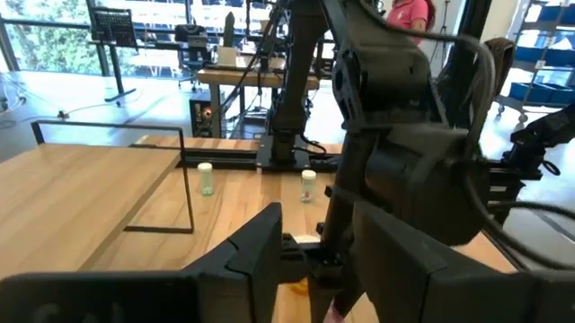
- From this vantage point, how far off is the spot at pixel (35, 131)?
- 15.6 inches.
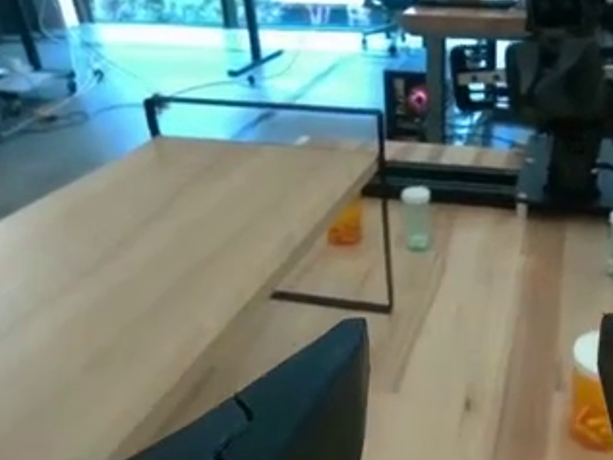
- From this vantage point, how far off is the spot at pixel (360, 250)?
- 25.5 inches.
